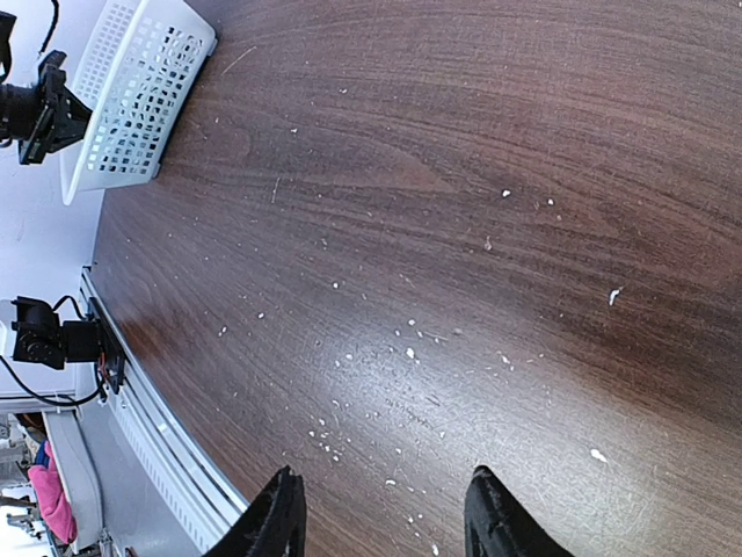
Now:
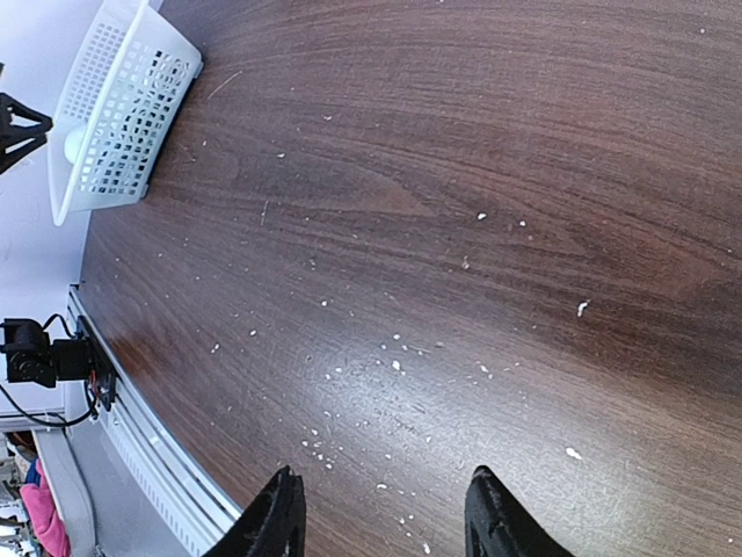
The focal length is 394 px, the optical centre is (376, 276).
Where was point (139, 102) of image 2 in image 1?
[151, 80]
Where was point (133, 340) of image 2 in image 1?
[142, 322]
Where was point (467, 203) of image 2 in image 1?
[491, 179]
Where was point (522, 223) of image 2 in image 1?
[550, 201]
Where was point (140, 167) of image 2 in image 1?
[152, 146]
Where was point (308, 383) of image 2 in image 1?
[317, 370]
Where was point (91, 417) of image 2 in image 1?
[99, 398]
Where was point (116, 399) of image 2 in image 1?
[124, 382]
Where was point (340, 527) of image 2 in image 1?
[345, 522]
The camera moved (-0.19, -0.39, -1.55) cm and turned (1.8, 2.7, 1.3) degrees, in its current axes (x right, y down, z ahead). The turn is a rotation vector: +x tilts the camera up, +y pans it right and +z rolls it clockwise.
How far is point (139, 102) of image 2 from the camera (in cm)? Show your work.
Same point in image 1: (151, 80)
Lens distortion: too large to triangulate
Depth ≈ 32.7 cm
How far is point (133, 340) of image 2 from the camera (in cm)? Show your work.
Same point in image 1: (142, 322)
Lens distortion: too large to triangulate
Depth ≈ 40.4 cm
